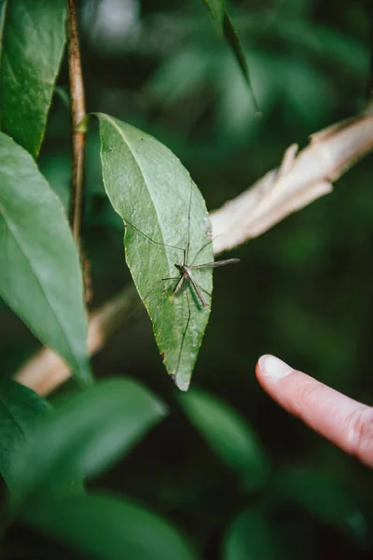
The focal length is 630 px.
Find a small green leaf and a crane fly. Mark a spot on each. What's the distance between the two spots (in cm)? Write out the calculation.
Small green leaf: pixel (153, 228), depth ≈ 14.3 cm
Crane fly: pixel (184, 282), depth ≈ 14.9 cm
Gap across the image ≈ 1.4 cm
Depth gap = 14.9 − 14.3 = 0.6 cm
Distance = √(gap across the image² + depth gap²) = √(1.4² + 0.6²) = 1.5 cm
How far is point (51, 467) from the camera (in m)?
0.122
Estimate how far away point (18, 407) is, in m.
0.148
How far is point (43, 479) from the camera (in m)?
0.120
